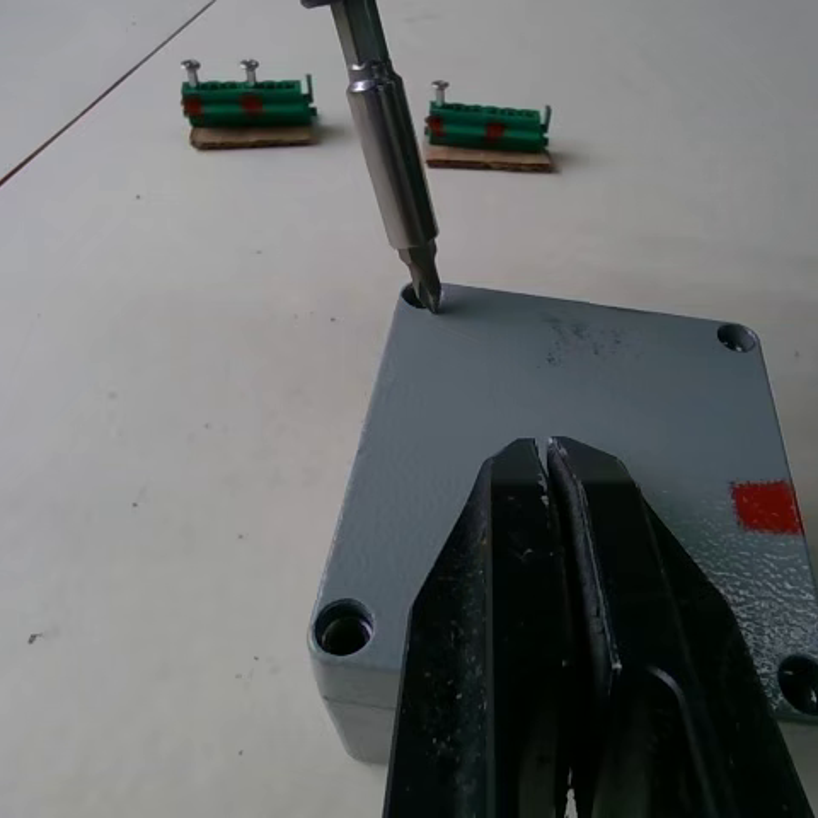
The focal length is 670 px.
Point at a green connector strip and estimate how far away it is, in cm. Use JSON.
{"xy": [270, 103], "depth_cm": 25.2}
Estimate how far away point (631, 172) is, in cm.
26.8
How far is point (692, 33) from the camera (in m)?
0.357
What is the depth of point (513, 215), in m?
0.244
